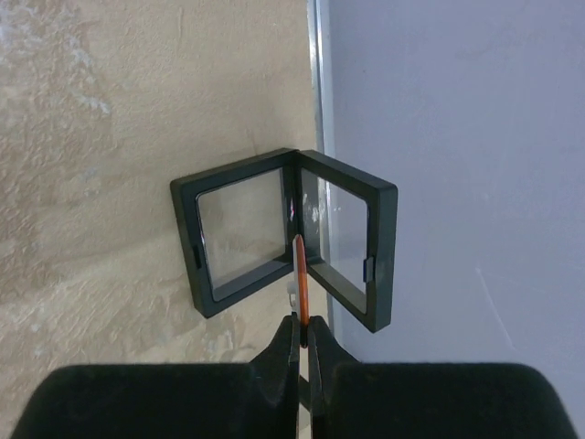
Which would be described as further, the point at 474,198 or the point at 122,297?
the point at 474,198

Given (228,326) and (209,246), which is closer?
(209,246)

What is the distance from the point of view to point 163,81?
15.9 centimetres

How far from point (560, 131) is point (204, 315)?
192 mm

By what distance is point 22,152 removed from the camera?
0.134 metres

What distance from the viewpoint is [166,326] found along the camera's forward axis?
193mm

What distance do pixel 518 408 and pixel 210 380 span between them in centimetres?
2.5

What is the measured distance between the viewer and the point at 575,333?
20.9 cm

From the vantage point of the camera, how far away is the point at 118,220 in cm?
16.2

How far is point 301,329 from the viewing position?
0.124 m

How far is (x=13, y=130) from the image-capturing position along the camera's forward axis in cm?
13.0

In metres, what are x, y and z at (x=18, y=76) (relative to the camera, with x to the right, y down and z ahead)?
(-0.086, -0.045, 0.127)

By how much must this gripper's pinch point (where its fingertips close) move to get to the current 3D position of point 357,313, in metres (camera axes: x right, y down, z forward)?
(0.026, 0.006, 0.038)

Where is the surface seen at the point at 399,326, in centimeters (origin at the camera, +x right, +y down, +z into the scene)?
(8.7, 8.7, 31.7)

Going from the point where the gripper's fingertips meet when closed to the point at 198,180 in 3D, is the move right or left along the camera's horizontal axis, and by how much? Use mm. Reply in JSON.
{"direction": "left", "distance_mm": 45}

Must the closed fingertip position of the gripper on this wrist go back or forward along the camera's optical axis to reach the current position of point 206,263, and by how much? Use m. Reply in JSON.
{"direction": "forward", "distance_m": 0.043}

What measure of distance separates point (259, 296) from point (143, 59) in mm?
138

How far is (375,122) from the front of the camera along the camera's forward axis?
25.4 cm

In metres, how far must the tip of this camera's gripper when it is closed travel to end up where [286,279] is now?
0.100

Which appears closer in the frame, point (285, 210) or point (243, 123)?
point (243, 123)

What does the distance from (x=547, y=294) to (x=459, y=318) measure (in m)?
0.068

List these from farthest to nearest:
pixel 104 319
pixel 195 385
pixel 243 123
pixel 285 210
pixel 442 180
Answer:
pixel 442 180 → pixel 285 210 → pixel 243 123 → pixel 104 319 → pixel 195 385

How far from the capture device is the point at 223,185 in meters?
0.182

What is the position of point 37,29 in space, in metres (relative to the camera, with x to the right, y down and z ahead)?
(-0.080, -0.059, 0.127)

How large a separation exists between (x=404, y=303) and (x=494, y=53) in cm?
18.6

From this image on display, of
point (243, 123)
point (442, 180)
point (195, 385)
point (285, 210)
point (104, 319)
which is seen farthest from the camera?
point (442, 180)

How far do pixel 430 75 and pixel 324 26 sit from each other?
68 millimetres
